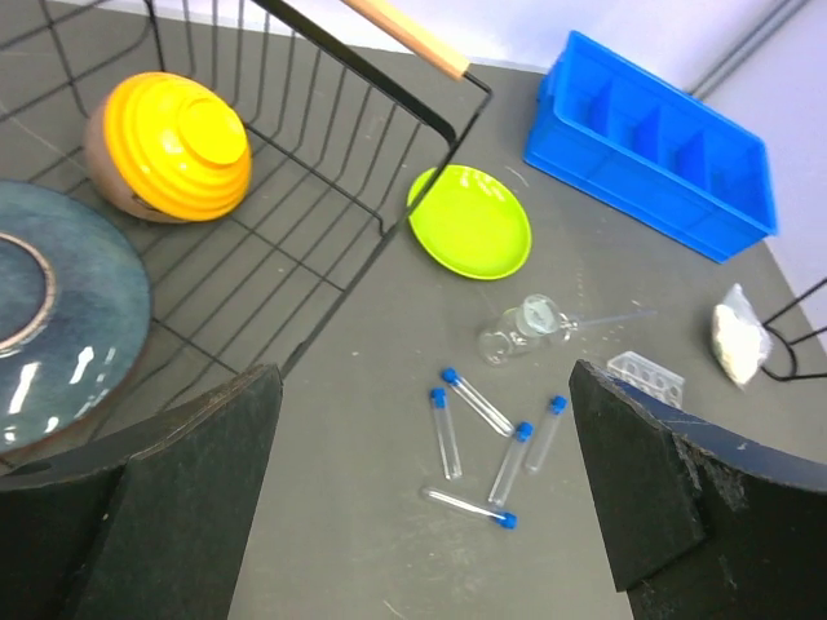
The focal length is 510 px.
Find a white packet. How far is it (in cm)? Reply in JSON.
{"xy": [742, 342], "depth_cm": 61.5}
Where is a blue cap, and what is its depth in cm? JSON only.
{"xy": [523, 432], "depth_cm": 48.8}
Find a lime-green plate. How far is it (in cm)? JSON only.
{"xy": [469, 222], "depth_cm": 57.8}
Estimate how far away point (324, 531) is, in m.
0.398
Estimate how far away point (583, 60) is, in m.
0.717
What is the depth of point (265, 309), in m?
0.456
